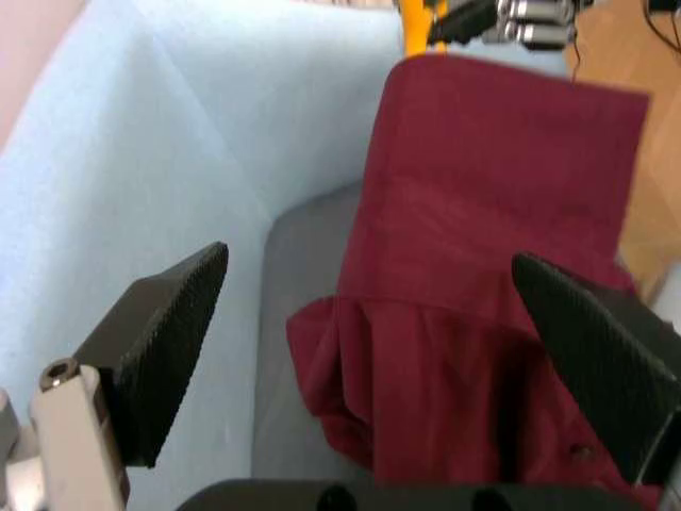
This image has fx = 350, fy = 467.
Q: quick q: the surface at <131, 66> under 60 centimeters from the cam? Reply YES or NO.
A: YES
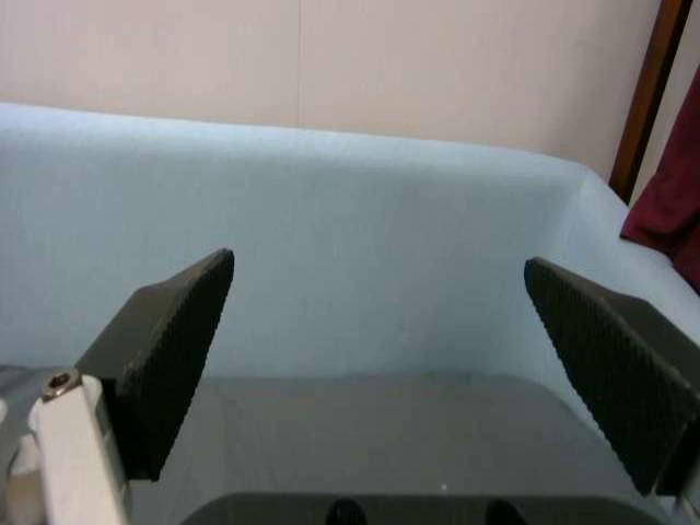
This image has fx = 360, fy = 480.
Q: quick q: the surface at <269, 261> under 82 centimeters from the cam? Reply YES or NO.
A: YES
